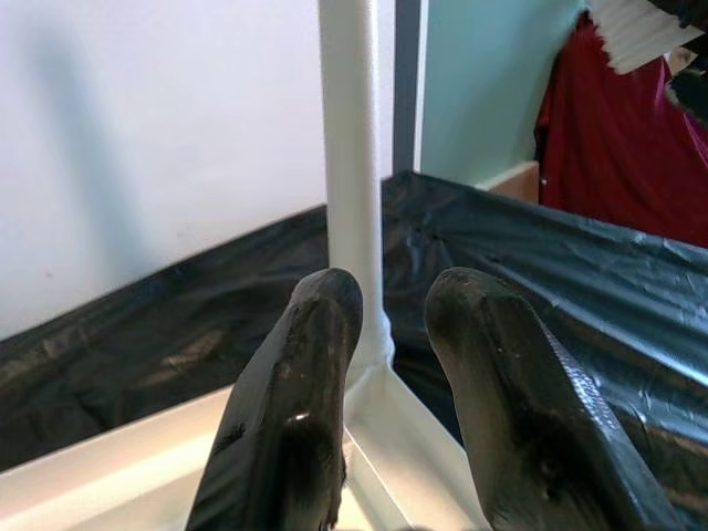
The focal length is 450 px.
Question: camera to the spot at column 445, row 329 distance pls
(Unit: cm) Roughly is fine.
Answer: 9 centimetres or so.

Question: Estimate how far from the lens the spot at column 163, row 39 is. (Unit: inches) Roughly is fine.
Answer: Maybe 17 inches.

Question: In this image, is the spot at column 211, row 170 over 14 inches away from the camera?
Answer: Yes

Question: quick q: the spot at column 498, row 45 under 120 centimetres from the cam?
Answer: Yes

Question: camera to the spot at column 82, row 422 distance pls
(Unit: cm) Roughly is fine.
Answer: The depth is 31 centimetres.

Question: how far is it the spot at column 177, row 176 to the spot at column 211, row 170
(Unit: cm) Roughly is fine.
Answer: I get 4 centimetres.

